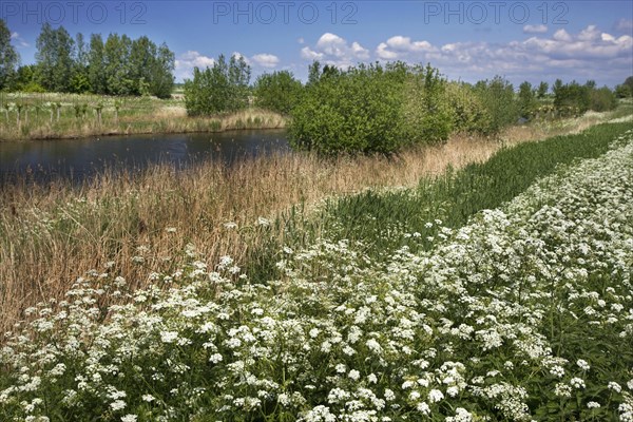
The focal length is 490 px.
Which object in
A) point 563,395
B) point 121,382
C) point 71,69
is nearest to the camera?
point 563,395

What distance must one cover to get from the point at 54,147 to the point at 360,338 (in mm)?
28947

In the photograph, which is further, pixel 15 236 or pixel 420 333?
pixel 15 236

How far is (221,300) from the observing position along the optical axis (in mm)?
4871

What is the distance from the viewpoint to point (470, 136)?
25.9 m

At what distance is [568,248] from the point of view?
5.75m

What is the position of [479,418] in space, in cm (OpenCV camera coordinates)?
(97, 123, 293)

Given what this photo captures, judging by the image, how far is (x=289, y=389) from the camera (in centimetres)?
343

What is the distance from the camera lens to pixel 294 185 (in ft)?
38.9

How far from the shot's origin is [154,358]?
3.84 m

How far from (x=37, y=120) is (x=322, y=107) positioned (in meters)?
24.6

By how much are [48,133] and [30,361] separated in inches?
1228

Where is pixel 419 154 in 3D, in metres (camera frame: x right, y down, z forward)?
(3.90, -2.14, 18.69)

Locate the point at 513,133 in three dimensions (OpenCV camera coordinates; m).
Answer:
(12.19, -4.80, 30.53)

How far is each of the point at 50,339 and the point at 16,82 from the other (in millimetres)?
74906

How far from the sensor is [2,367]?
14.5 feet

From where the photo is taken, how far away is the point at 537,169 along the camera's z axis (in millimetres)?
13984

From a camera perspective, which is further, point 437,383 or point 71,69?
point 71,69

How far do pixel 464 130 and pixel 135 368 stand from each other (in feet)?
83.1

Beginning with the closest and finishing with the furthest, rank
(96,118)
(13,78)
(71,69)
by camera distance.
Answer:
(96,118), (13,78), (71,69)

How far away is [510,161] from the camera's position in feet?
49.3

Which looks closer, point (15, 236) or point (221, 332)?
point (221, 332)

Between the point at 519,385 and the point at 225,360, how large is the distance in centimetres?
209
